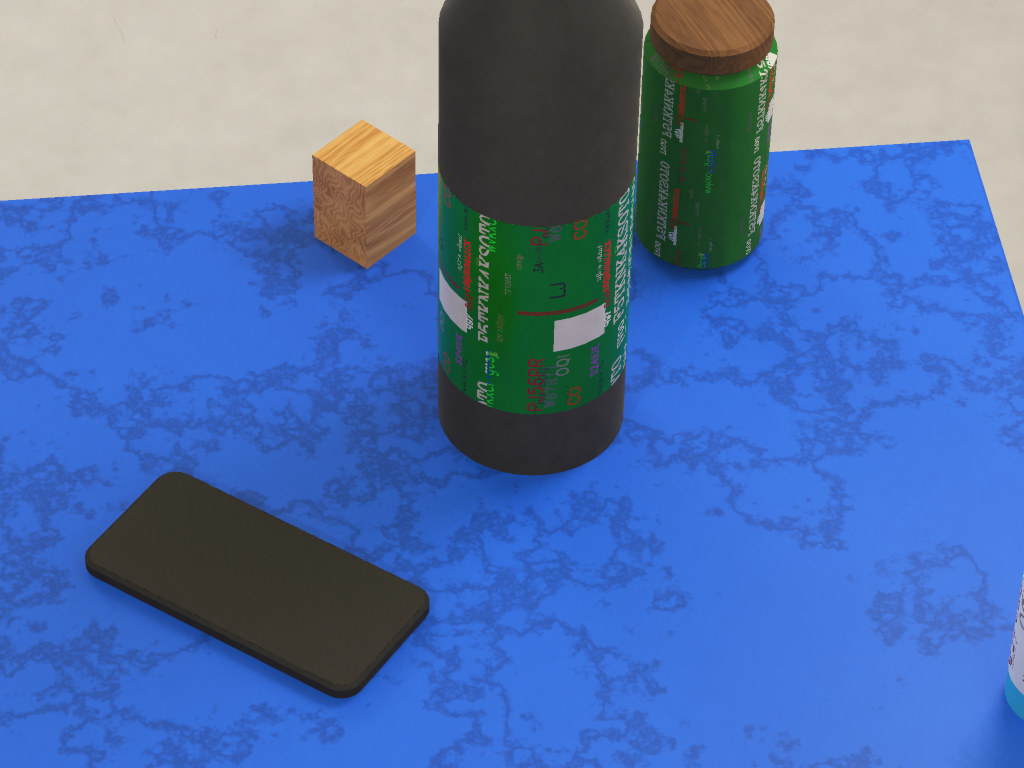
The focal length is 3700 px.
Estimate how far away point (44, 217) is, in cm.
184.2
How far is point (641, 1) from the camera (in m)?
3.455
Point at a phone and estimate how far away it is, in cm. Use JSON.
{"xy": [258, 584], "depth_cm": 165.7}
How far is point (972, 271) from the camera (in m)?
1.824
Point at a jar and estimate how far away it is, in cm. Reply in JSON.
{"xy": [705, 130], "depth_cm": 175.2}
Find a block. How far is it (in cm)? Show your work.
Pixel: (364, 193)
Endpoints: (364, 121), (364, 266)
Apparent size = 266 − 121 = 145 px
True size ≈ 7.1 cm
Depth = focal length × true size / apparent size = 3700 × 7.1 / 145 = 181.2 cm
